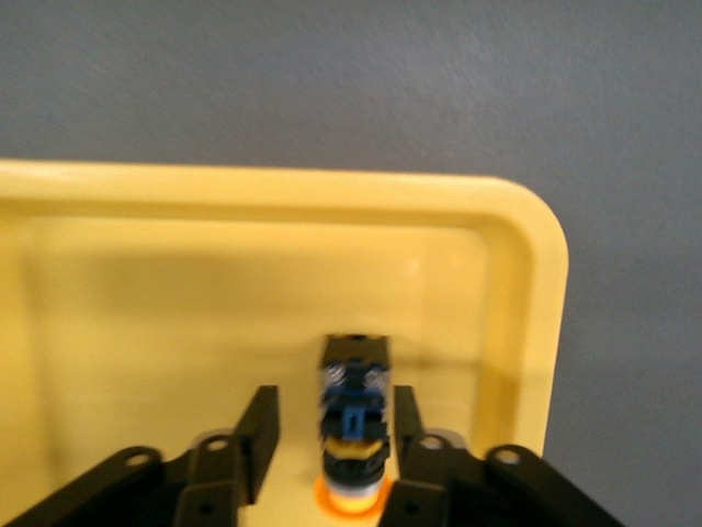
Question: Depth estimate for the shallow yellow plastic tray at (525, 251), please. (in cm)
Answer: 17.5 cm

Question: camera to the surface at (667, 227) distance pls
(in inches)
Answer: 7.9 in

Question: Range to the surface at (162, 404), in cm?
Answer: 21.1 cm

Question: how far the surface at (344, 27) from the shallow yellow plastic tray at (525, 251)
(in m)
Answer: 0.121 m

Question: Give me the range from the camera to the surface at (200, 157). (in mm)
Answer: 189 mm

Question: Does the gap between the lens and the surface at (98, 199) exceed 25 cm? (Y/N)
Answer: N

